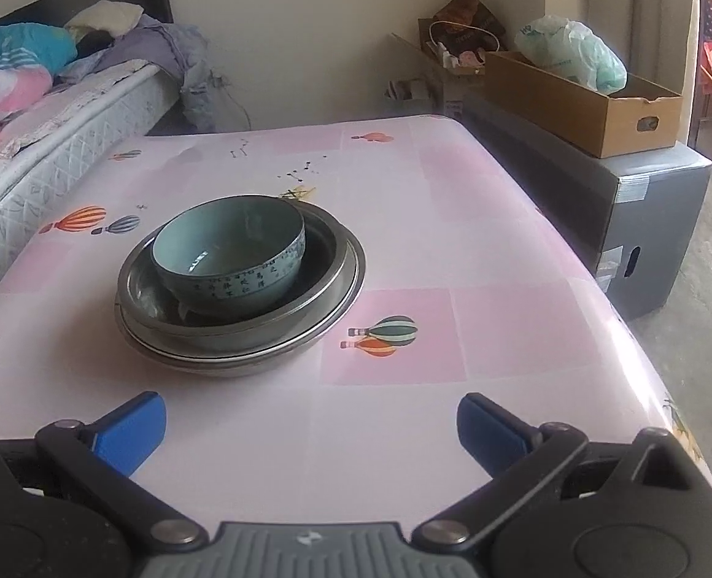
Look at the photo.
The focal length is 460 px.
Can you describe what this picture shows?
A gripper with blue pads faces a pink, balloon-patterned table holding a green bowl nested in metal basins, with a bed and boxes in the background.
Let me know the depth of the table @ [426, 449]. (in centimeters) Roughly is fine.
26 centimeters
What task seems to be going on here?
Stacking or unstacking dishes
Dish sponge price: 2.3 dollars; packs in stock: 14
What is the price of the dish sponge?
The dish sponge costs 2.3 dollars.
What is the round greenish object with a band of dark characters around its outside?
It is a bowl.
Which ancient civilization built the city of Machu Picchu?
Machu Picchu was built by the Inca.
